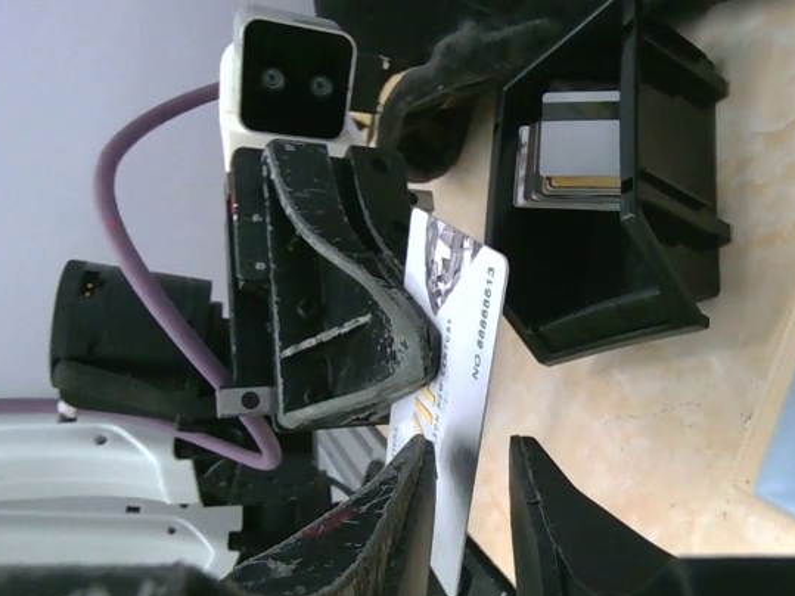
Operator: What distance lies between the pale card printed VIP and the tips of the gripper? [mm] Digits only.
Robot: 41
